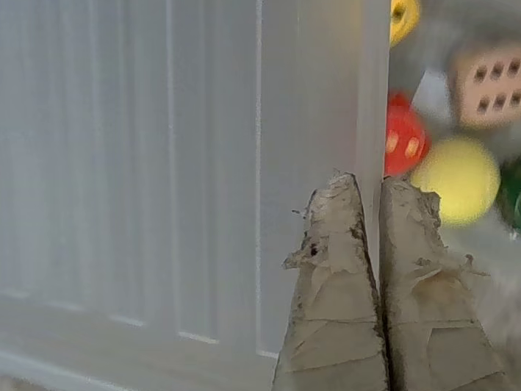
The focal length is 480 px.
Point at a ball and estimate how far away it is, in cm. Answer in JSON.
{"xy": [462, 177], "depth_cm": 34.9}
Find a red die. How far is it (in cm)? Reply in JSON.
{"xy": [403, 136], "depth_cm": 34.1}
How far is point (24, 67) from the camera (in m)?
0.199
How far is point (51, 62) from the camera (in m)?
0.195
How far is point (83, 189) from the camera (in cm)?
20.6
